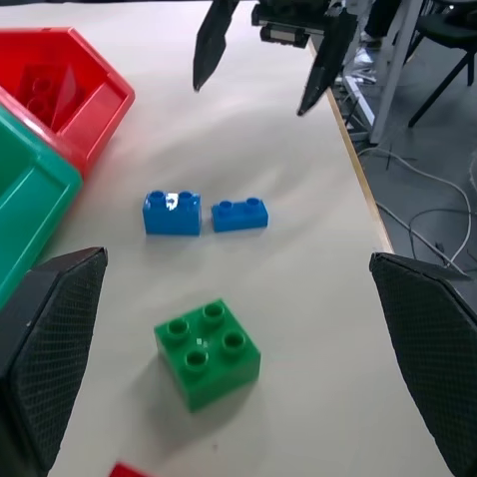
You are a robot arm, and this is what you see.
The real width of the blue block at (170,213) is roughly 3 cm.
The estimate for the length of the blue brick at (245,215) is 3 cm.
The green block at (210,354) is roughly 3 cm across.
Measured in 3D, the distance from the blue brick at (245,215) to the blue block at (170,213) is 5 cm.
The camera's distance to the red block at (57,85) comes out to 29 cm.
